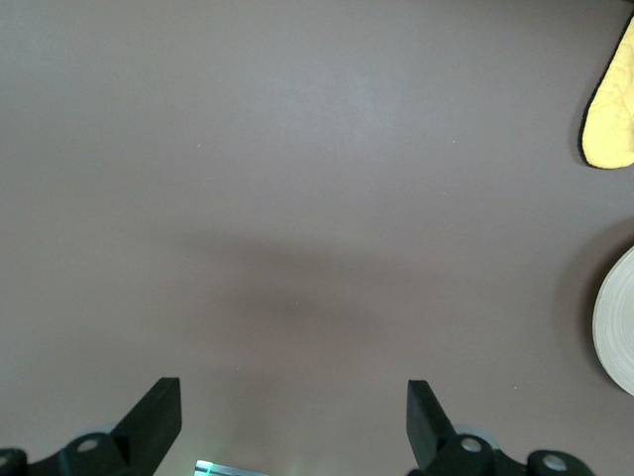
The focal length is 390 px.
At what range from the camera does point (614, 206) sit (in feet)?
1.860

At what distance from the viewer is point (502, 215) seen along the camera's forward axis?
0.574 m

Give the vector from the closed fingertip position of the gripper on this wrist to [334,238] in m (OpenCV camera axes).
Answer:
(0.032, -0.068, 0.421)

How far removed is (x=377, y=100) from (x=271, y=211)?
22.2cm

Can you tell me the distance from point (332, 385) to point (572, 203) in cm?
46.7

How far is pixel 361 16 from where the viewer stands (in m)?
0.525

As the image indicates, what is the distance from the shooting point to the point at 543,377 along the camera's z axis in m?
0.624

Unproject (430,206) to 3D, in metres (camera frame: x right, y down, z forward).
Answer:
(0.165, -0.053, 0.574)

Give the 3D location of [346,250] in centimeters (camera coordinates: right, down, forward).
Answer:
(4.0, 1.2, 58.9)

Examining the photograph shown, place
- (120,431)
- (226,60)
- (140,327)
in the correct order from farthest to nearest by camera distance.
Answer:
1. (140,327)
2. (226,60)
3. (120,431)

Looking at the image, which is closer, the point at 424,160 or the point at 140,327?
the point at 424,160

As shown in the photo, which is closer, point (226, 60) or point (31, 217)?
point (226, 60)

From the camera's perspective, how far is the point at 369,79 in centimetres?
54.1

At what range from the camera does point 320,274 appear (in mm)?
597

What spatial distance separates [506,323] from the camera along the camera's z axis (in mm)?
608

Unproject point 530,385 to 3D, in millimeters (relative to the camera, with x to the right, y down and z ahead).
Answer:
(347, 236, 627)

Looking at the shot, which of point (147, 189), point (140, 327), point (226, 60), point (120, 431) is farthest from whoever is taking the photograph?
point (140, 327)

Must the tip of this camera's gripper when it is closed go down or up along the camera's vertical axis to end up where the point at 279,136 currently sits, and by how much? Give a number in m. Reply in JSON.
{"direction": "up", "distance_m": 0.216}

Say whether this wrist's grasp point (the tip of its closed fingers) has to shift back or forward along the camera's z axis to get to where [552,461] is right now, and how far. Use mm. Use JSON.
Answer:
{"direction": "back", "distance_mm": 69}

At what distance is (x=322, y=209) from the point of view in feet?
1.894

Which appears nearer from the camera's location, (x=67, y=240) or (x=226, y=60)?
(x=226, y=60)

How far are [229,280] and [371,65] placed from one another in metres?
0.381

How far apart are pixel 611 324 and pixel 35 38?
0.936m

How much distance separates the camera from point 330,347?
0.622 meters

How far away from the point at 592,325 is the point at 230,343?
21.94 inches

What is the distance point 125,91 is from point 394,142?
0.398 m

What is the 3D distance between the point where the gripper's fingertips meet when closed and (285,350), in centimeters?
47.7
